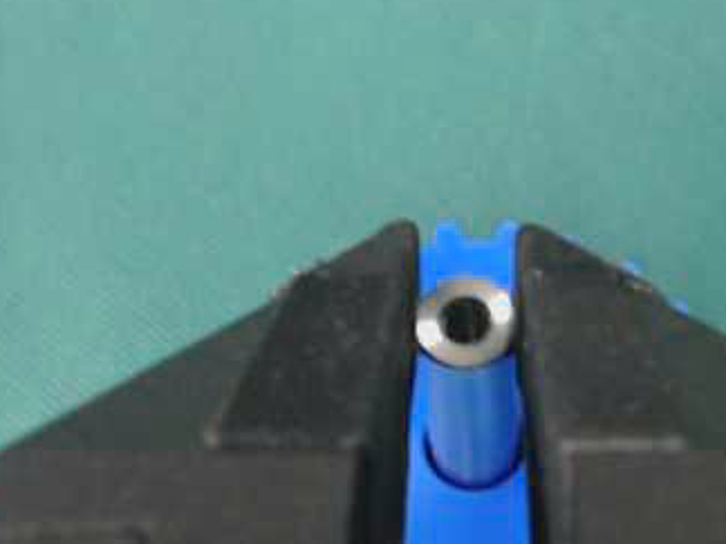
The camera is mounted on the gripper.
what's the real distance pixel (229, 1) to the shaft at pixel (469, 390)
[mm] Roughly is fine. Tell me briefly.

About 146 mm apart.

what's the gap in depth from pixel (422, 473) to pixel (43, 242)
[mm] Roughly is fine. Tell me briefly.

My estimate is 70 mm.

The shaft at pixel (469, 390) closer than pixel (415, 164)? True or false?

true

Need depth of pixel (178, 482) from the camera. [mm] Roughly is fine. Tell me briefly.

I'd say 92 mm.

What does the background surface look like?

a plain teal-green surface

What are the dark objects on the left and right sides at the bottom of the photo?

black gripper jaws

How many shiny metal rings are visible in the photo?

one

